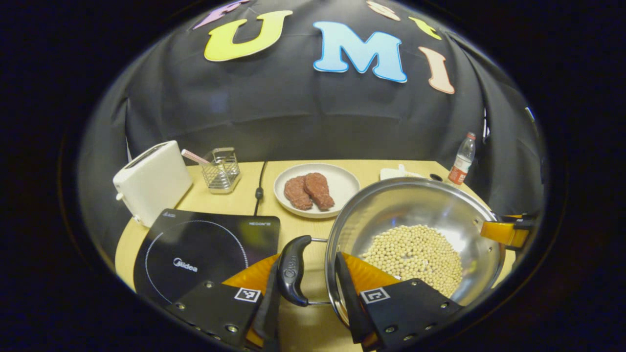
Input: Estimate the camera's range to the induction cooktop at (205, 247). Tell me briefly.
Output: The estimated depth of the induction cooktop at (205, 247) from the camera is 17.8 cm.
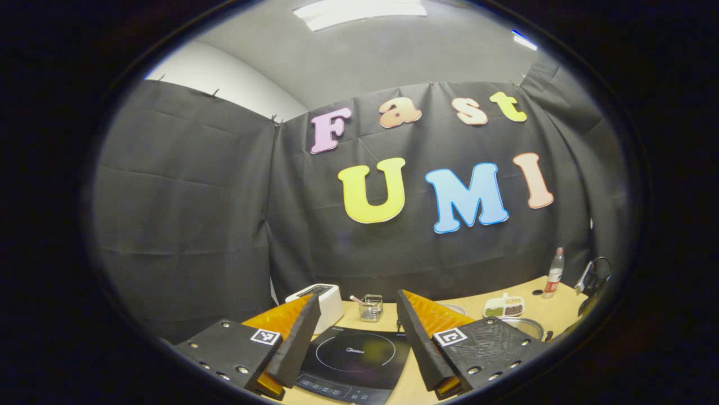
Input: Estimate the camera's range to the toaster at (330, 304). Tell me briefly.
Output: The estimated depth of the toaster at (330, 304) from the camera is 60.3 cm.
